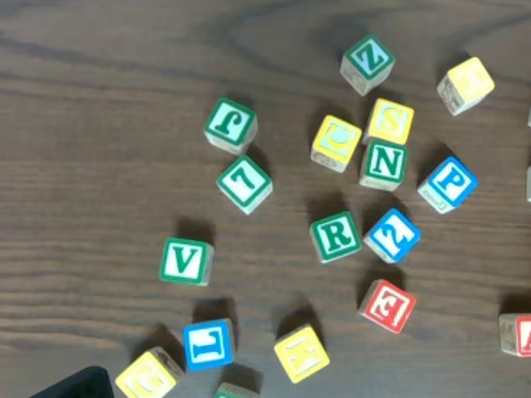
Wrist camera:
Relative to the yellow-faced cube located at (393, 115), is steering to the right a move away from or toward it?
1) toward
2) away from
1
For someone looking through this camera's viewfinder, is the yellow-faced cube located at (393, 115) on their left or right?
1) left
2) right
2
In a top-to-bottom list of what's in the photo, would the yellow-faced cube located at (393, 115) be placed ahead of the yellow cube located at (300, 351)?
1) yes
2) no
1
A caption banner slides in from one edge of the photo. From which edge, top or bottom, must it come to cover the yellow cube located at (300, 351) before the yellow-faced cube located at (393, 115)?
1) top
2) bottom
2
